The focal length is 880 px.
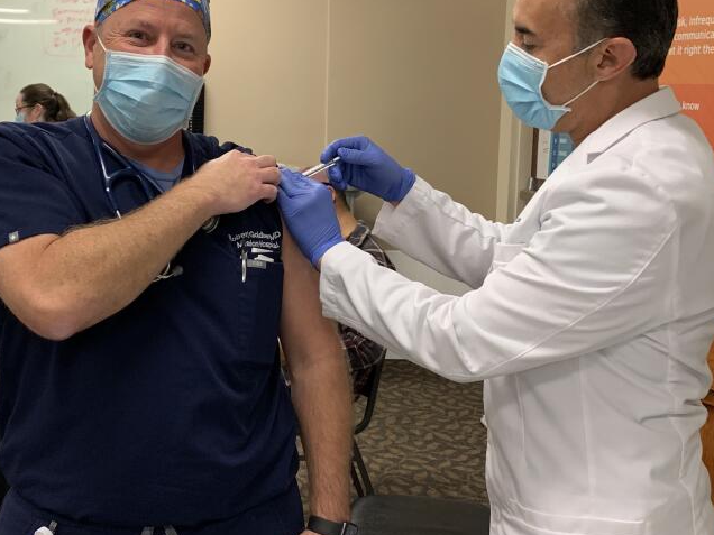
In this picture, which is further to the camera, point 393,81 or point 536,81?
point 393,81

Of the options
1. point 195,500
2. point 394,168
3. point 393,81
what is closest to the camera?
point 195,500

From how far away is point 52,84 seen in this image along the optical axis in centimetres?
497

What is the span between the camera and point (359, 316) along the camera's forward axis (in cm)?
126

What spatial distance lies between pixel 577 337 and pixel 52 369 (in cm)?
68

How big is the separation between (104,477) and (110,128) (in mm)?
475

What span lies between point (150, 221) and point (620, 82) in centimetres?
75

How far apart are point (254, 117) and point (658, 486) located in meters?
4.27

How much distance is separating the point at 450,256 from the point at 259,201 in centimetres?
59

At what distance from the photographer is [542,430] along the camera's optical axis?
1.26m

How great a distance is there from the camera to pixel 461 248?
1688 millimetres

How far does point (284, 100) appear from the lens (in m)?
5.20

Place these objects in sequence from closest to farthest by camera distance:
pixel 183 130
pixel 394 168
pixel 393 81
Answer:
pixel 183 130, pixel 394 168, pixel 393 81

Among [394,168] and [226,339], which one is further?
[394,168]

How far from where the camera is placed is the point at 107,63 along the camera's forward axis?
1200mm

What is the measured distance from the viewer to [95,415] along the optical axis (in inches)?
41.2

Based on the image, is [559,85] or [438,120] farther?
[438,120]

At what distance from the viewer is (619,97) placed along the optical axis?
135 centimetres

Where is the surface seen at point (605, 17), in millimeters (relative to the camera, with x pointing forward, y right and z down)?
(1293, 364, -369)

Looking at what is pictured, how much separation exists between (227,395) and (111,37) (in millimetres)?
535

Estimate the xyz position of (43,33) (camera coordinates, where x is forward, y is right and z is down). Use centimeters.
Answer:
(493, -183, -137)

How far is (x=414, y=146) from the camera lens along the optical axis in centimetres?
538

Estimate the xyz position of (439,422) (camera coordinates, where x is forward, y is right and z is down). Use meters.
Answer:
(4.30, 0.39, 0.74)
